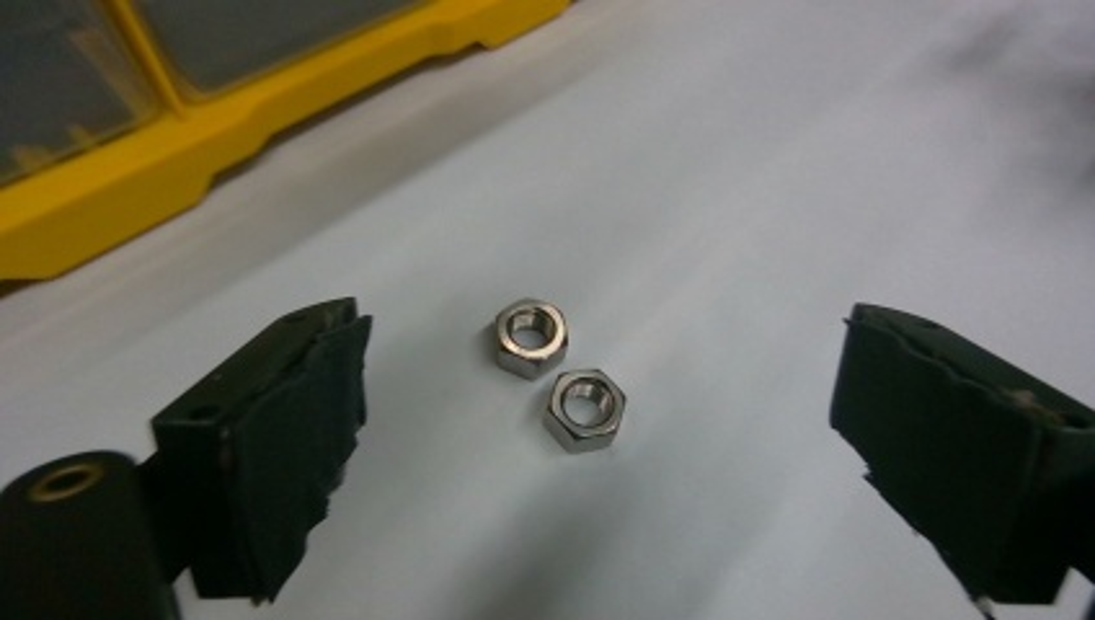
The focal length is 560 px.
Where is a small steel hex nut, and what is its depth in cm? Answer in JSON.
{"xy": [582, 383], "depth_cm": 16.7}
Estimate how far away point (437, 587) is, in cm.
14.1
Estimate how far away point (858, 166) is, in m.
0.243
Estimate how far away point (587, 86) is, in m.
0.251
